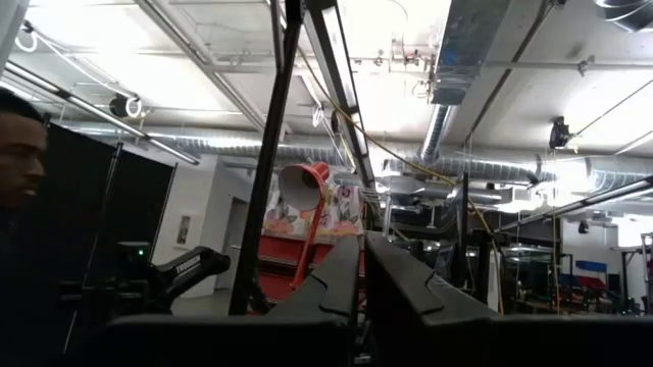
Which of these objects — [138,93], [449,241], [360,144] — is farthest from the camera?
[138,93]

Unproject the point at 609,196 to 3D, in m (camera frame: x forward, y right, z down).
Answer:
(4.231, 3.616, 0.145)

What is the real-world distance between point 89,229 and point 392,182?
403.5 centimetres

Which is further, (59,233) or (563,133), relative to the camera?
(563,133)

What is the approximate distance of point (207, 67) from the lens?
134.06 inches

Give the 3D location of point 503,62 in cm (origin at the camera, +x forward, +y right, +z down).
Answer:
(296.6, 157.0, -110.3)

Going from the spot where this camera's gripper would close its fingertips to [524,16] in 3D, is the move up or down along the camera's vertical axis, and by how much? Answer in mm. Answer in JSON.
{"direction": "up", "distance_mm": 1295}

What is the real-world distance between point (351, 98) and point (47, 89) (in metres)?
3.518

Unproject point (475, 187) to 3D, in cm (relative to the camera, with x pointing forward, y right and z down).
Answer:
(521.4, 231.3, 3.3)

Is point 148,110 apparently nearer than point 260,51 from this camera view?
No

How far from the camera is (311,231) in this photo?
87.6 centimetres

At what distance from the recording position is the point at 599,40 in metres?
2.591

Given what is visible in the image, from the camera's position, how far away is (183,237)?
5.475 m

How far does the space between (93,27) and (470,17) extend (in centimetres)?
344.6

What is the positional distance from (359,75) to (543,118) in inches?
86.03

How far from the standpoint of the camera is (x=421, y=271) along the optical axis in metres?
0.074

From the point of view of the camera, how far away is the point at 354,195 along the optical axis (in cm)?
271.1

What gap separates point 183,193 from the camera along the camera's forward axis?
572.0 centimetres

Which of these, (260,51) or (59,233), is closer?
(59,233)

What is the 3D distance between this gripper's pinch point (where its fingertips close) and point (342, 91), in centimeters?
239.9

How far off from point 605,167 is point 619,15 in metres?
2.926

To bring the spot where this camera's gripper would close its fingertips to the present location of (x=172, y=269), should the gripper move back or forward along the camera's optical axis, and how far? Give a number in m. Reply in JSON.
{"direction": "forward", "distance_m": 0.819}

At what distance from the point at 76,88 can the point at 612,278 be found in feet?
24.513

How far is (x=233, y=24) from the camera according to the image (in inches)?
116.71

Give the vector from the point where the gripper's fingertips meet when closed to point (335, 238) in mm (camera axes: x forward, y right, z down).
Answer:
(2521, 37, 401)

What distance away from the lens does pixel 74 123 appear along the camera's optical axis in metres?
4.395

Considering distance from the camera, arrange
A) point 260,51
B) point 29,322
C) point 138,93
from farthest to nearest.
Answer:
point 138,93
point 260,51
point 29,322
